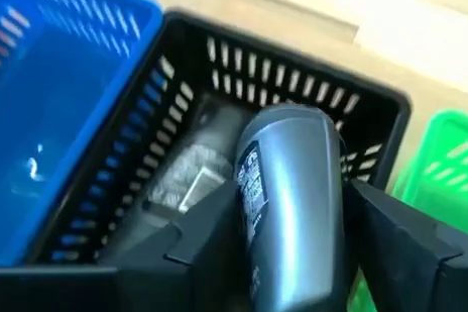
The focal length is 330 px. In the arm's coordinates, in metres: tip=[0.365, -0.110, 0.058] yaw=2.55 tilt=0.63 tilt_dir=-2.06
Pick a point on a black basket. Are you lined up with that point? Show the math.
Black basket: pixel (370, 99)
Spot straight below the gripper: (299, 199)
Offset right in the picture ≈ 0.030 m
Offset up in the picture ≈ 0.042 m
Picture right, in the arm's axes = (cos(yaw), sin(yaw)) = (cos(2.55), sin(2.55)) = (-0.830, 0.558)
Picture up, in the arm's axes = (-sin(yaw), cos(yaw)) = (-0.558, -0.830)
Move = offset right * picture right + offset up * picture up = 0.030 * (-0.830, 0.558) + 0.042 * (-0.558, -0.830) = (-0.048, -0.018) m
Goal = tip + move = (0.365, -0.110) + (-0.048, -0.018) = (0.317, -0.128) m
Length of the move = sqrt((-0.048)^2 + (-0.018)^2) = 0.051 m
Lined up (within 0.02 m)? 0.051 >= 0.02, so no
